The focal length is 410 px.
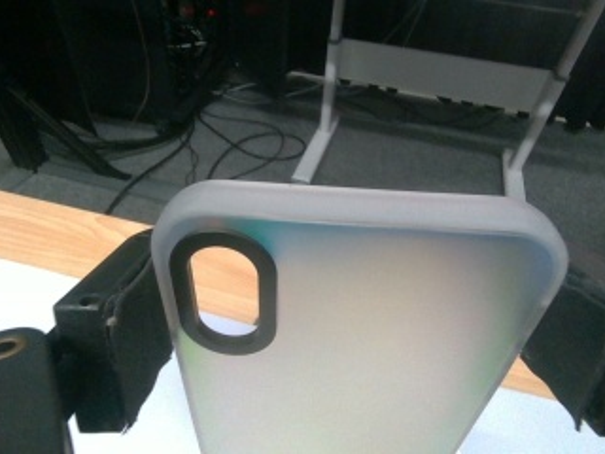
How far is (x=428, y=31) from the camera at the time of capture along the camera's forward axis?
5.390ft

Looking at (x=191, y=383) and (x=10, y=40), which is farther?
(x=10, y=40)

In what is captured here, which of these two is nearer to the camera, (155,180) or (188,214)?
(188,214)

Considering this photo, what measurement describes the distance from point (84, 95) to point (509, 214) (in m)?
1.573

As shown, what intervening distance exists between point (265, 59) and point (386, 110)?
618 millimetres

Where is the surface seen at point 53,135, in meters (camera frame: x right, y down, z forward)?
(-0.832, -0.307, 1.356)

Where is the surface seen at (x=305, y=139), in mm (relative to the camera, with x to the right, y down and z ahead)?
(11, -366, 1710)

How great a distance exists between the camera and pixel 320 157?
1572mm

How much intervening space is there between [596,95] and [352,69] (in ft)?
3.718

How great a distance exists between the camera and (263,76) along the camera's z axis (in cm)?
170.2

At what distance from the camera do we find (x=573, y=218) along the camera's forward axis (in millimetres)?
1466

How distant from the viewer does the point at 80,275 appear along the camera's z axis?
1.287 ft

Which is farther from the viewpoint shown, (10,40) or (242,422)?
(10,40)

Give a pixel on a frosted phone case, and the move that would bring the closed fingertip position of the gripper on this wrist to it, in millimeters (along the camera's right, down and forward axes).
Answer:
[360, 331], offset (3, 13, -38)

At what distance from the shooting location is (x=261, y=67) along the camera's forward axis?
1704 mm

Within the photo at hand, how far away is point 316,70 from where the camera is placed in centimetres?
197.2

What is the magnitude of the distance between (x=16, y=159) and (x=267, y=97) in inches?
41.59

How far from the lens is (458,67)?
1.416m
